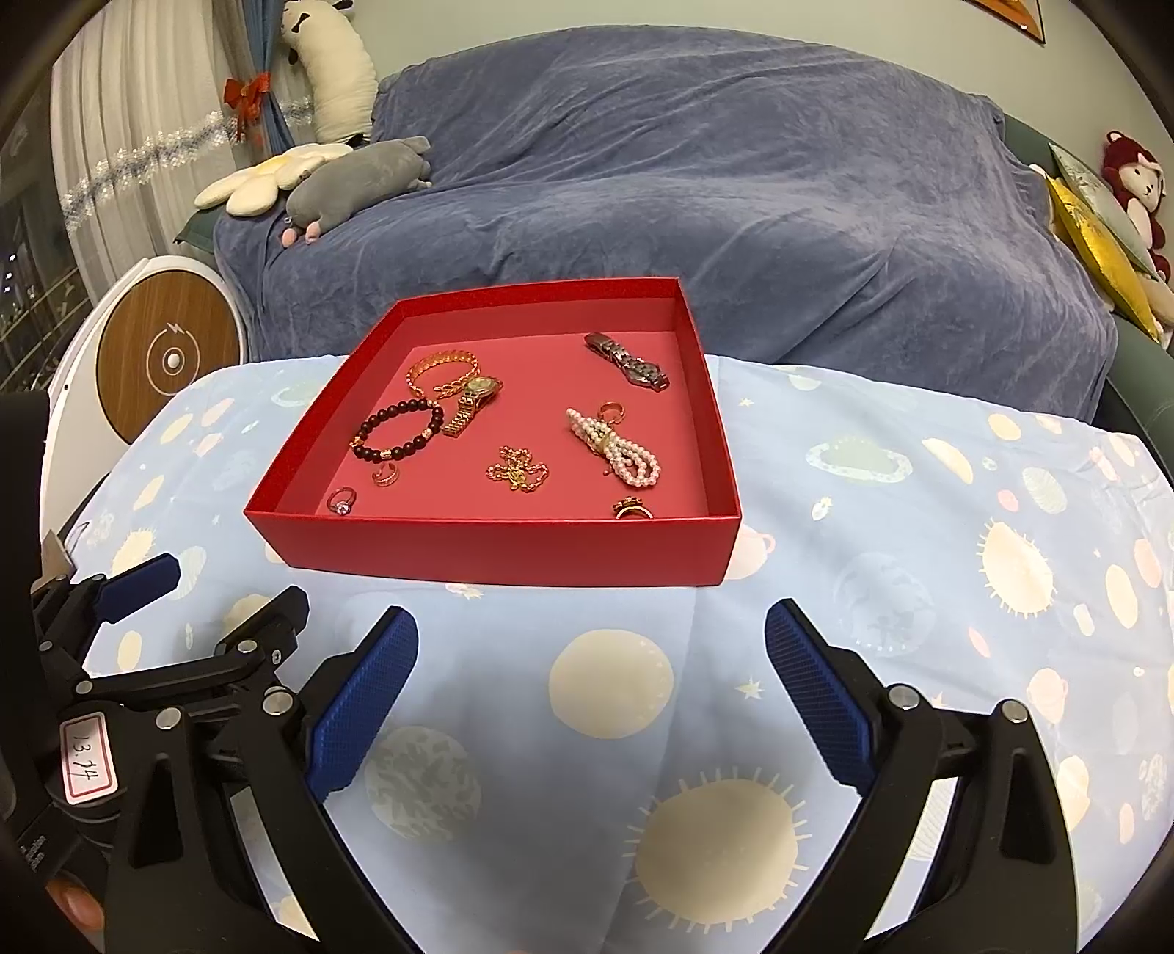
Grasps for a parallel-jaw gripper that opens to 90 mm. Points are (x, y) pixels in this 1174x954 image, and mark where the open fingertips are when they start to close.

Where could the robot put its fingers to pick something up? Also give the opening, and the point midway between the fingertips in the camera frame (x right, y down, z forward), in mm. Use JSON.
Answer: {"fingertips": [[568, 474], [645, 426]], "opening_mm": 58, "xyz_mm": [12, -15, 259]}

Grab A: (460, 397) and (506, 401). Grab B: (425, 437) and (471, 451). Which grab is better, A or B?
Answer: A

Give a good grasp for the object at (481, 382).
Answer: [[450, 429], [506, 377]]

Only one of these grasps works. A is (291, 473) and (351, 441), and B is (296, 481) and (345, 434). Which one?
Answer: A

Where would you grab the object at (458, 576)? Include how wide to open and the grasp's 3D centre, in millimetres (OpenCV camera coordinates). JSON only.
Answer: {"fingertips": [[677, 412], [725, 412]], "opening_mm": 28, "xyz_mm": [66, -37, 254]}

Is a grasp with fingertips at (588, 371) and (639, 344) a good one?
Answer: Yes

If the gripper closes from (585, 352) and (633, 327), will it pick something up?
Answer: No

